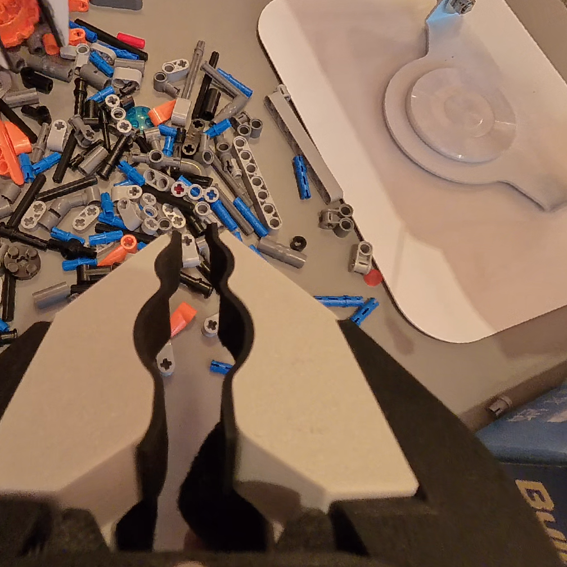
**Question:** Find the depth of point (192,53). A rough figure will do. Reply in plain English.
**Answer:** Point (192,53) appears at a camera distance of 0.26 m.

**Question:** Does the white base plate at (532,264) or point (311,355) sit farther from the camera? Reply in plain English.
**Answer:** Between the white base plate at (532,264) and point (311,355), the more distant from the lens is the white base plate at (532,264).

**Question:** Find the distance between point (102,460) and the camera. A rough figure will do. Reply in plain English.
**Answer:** From the viewpoint of this photo, point (102,460) is 0.06 m away.

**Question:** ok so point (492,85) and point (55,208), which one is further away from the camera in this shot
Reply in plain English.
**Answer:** In this photo, of point (492,85) and point (55,208), the more distant one is point (492,85).

